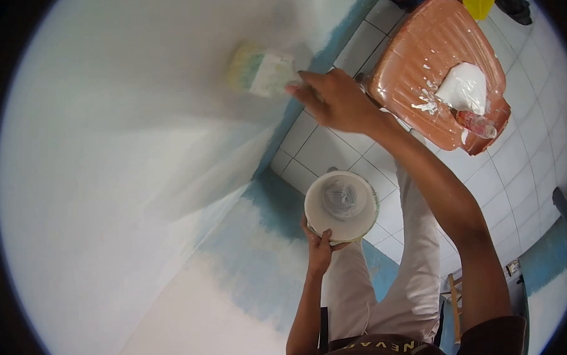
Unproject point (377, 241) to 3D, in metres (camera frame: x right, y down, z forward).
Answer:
(0.664, 0.452, 1.222)

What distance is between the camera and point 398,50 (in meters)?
0.353

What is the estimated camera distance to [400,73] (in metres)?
0.393

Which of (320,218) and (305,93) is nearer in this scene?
(305,93)

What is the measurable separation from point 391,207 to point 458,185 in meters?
0.954

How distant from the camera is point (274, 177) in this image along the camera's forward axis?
4.102 feet

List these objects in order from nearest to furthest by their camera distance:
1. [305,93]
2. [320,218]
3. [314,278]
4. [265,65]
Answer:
1. [265,65]
2. [305,93]
3. [314,278]
4. [320,218]

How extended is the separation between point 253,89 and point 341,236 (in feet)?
1.299

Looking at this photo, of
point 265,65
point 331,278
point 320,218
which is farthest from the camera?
point 331,278

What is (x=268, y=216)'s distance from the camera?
3.446ft

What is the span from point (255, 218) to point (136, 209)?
75.8cm

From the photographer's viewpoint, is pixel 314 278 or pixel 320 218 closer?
pixel 314 278

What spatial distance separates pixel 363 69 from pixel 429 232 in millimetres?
717

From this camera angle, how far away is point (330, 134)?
101.1cm

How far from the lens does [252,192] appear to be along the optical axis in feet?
3.567

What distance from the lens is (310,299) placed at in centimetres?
40.1

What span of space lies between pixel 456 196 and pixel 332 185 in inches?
15.64

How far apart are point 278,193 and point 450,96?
101.7cm

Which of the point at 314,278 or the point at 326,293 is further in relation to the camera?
the point at 326,293

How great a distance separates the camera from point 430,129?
433 mm

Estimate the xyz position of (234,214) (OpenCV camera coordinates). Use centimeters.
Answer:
(-24.9, 18.4, 95.2)

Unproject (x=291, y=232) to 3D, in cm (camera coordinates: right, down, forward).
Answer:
(4.2, 30.6, 105.2)

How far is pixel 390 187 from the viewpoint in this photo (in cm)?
97.4
